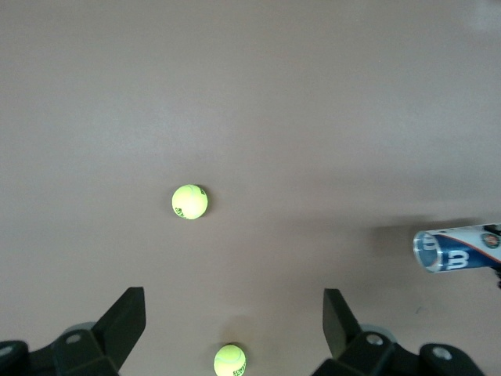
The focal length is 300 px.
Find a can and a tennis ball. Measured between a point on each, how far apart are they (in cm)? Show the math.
Can: pixel (446, 250), depth ~ 50.8 cm
Tennis ball: pixel (190, 201), depth ~ 58.4 cm
Gap in the image plane ~ 45.4 cm
Depth gap = 58.4 - 50.8 = 7.6 cm
Distance = sqrt(gap in the image plane**2 + depth gap**2) = sqrt(45.4**2 + 7.6**2) = 46.0 cm
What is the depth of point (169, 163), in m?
0.621
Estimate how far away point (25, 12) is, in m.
0.583
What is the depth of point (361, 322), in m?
0.665
